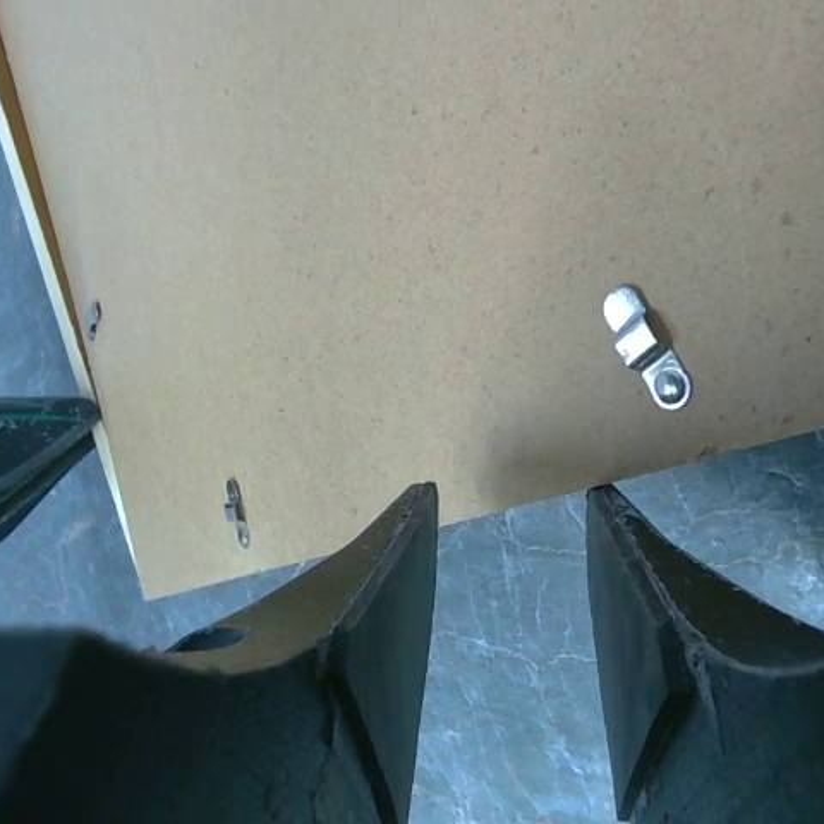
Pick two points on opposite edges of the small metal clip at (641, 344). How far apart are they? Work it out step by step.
Actual span ~ 2.6 cm
Endpoints: (609, 292), (680, 408)
Span in pixels = sqrt((680 - 609)**2 + (408 - 292)**2) = 136 px
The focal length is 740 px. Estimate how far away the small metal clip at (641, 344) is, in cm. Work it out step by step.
Distance = focal length * actual span / span in pixels = 740 * 2.6 / 136 = 14.1 cm
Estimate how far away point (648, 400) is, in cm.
14.6
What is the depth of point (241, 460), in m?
0.26
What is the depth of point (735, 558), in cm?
15.9
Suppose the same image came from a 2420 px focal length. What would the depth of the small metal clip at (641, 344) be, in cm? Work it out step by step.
Distance = focal length * actual span / span in pixels = 2420 * 2.6 / 136 = 46.3 cm
